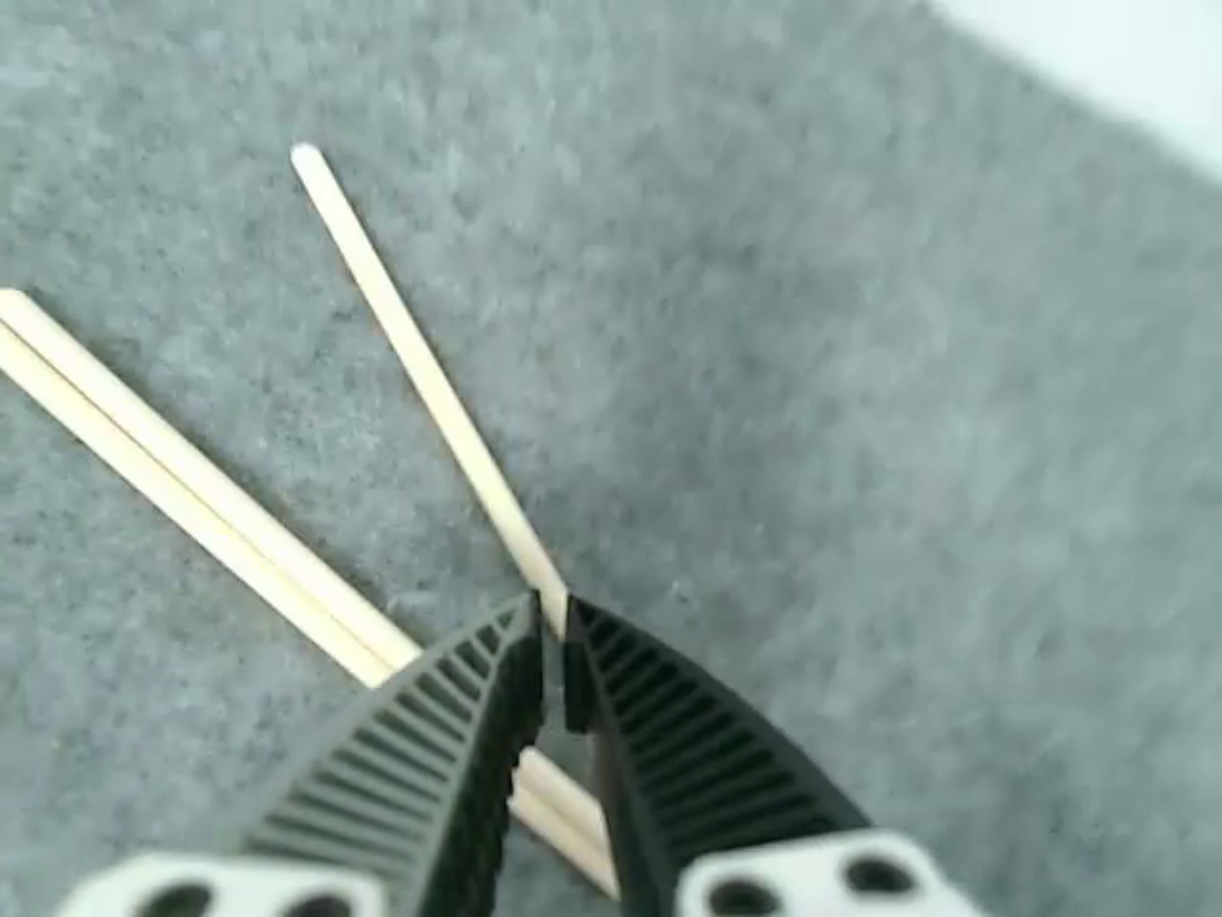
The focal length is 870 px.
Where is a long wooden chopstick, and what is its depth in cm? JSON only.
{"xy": [48, 363], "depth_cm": 14.2}
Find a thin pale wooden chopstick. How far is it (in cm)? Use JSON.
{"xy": [273, 581], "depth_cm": 14.5}
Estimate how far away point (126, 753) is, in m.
0.142
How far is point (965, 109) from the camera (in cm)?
18.9
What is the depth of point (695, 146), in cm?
17.4
